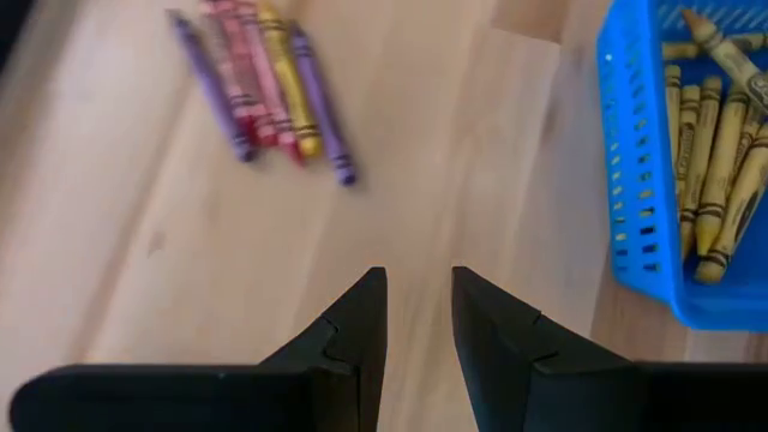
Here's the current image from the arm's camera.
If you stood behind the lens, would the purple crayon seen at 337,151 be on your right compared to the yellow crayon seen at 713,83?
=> no
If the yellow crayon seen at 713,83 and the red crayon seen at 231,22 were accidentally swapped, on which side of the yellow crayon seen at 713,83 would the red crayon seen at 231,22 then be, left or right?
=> right
